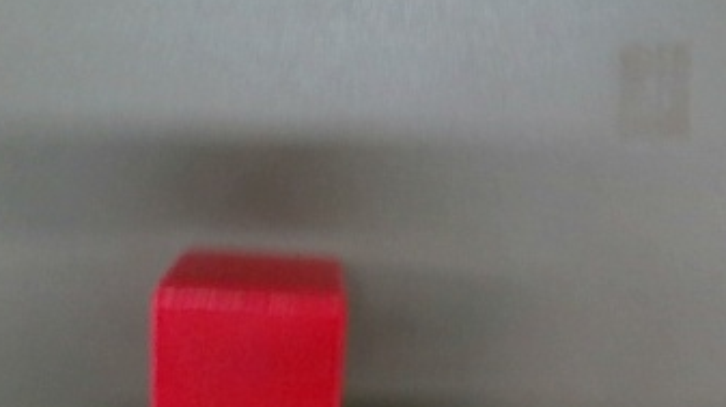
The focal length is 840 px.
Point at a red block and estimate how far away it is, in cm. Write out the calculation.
Position in the image: (250, 358)
Edge pixels: (151, 357), (345, 365)
Span in pixels = √((345 − 151)² + (365 − 357)²) = 194 px
Actual span ≈ 4.8 cm
Distance from the camera = focal length × actual span / span in pixels = 840 × 4.8 / 194 = 20.8 cm
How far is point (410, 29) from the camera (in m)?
0.245
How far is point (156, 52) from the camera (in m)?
0.240
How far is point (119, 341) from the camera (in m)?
0.261
